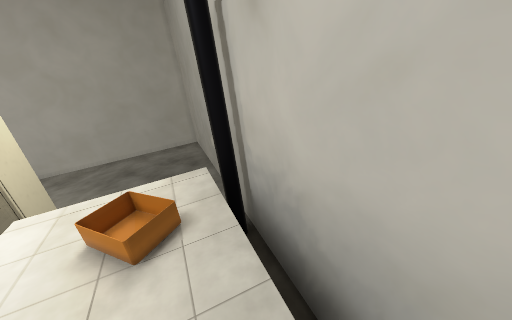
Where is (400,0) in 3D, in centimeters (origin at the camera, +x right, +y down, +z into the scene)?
(20.4, -22.5, 30.8)

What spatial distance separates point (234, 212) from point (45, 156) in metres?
2.792

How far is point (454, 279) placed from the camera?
1.127 ft

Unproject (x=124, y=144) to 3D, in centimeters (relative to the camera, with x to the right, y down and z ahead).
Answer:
(-177.5, -20.9, 293.8)

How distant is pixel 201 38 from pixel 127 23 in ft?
7.596

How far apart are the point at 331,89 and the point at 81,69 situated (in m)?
3.105

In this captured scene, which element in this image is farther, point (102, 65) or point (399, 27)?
point (102, 65)

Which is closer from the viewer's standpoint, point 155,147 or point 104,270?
point 104,270

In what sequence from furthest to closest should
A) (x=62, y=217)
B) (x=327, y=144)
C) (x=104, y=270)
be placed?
(x=62, y=217) > (x=104, y=270) > (x=327, y=144)

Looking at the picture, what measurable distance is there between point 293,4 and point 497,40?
405 millimetres

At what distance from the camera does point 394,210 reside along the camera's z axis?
411 mm

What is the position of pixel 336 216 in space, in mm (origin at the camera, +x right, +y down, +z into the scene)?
(216, 152, 584)

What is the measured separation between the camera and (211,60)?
3.170 feet

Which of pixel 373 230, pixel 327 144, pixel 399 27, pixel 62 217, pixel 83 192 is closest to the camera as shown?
pixel 399 27

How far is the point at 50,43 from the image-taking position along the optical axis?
2.335 m

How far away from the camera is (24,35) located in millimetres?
2239

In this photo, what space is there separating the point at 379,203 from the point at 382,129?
153 mm

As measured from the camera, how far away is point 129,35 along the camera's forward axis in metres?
2.580

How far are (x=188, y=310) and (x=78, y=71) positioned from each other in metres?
3.085

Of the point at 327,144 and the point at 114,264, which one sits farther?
the point at 114,264

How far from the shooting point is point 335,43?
0.432m

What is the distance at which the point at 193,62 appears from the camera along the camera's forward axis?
1869 mm

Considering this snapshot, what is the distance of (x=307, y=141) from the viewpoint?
0.614 m
